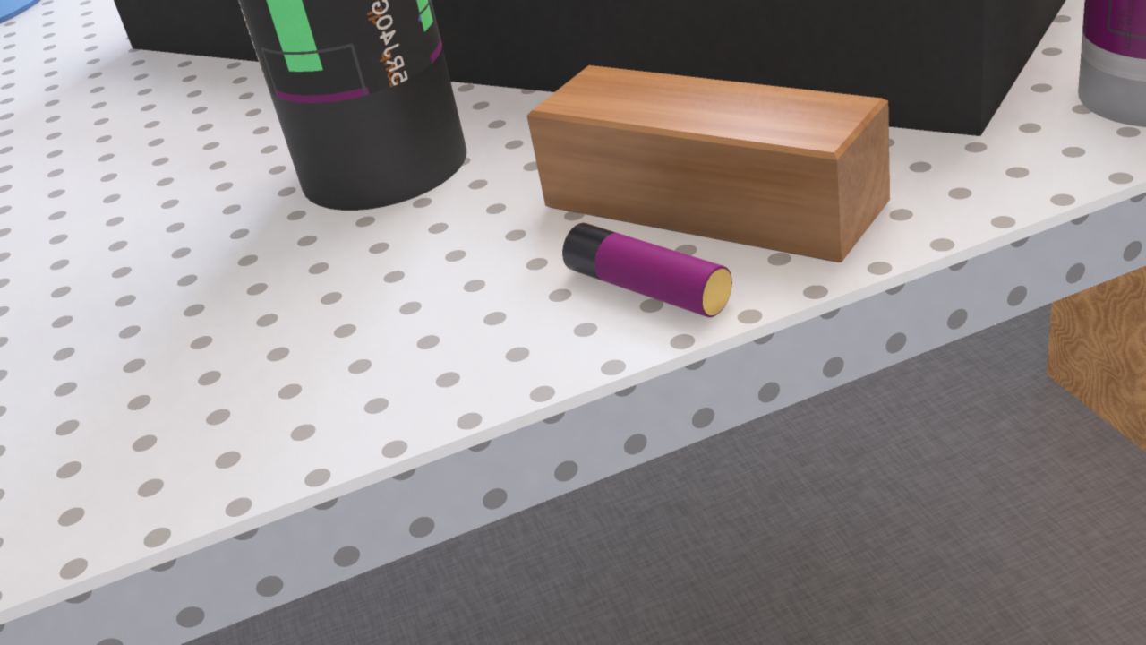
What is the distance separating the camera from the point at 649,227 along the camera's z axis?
1.218 ft

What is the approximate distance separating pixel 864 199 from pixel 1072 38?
0.470 feet

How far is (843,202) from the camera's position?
0.329m

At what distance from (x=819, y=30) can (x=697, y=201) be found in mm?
81

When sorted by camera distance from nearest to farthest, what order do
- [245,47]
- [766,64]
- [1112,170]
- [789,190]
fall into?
[789,190] < [1112,170] < [766,64] < [245,47]

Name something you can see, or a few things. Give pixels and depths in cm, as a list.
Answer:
- block [716,159]: 34.0 cm

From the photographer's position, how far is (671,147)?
0.347 m

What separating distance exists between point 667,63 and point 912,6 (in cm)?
9.1

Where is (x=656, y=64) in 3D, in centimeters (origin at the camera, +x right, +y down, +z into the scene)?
(3.0, -9.1, 43.1)

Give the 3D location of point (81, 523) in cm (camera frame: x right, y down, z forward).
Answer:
(-12.1, 5.0, 30.1)

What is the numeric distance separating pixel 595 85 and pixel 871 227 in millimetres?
95

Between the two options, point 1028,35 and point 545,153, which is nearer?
point 545,153

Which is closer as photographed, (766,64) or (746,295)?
(746,295)

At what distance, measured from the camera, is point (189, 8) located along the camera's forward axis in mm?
545

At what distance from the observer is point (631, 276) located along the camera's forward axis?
0.334 m

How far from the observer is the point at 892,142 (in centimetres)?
38.9

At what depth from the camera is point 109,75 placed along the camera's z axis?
559 millimetres

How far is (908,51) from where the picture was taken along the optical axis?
37.9 cm
